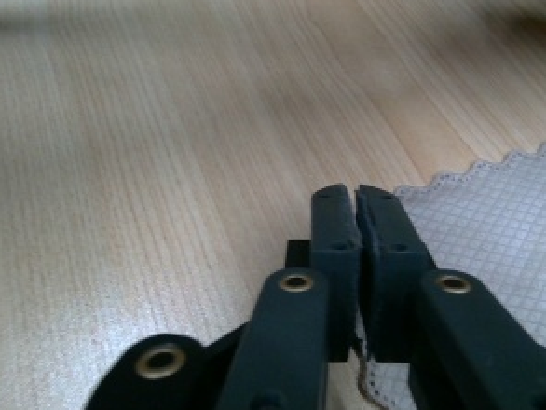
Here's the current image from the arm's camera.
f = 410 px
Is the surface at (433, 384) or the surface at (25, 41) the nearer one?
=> surface at (433, 384)
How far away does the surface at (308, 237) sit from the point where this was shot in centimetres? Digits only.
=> 11.0
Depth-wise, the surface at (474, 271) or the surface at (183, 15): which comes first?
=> surface at (474, 271)
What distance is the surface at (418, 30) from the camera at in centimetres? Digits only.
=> 15.6
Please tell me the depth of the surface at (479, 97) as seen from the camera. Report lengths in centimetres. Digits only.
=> 13.9
